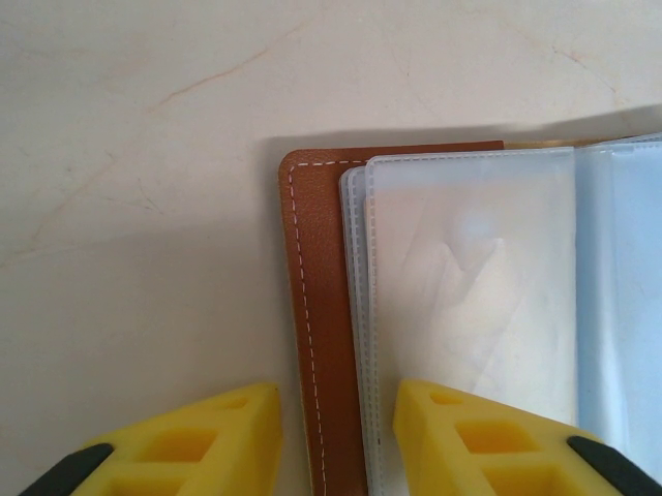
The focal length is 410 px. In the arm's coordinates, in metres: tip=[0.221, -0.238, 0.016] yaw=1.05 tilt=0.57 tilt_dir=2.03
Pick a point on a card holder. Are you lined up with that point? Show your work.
Card holder: at (321, 310)
Going straight down, the gripper lands at: (338, 398)
Gap right in the image ~ -0.004 m
Gap up in the image ~ 0.021 m
Image right, in the arm's axes = (cos(yaw), sin(yaw)) = (cos(1.05), sin(1.05)) = (0.498, 0.867)
Image up, in the arm's axes = (-sin(yaw), cos(yaw)) = (-0.867, 0.498)
Move = gap right * image right + gap up * image up = -0.004 * (0.498, 0.867) + 0.021 * (-0.867, 0.498) = (-0.020, 0.007) m
Goal = tip + move = (0.221, -0.238) + (-0.020, 0.007) = (0.201, -0.231) m
Distance to move = sqrt((-0.020)**2 + 0.007**2) = 0.021 m
Lined up (within 0.02 m)? 0.021 >= 0.02, so no
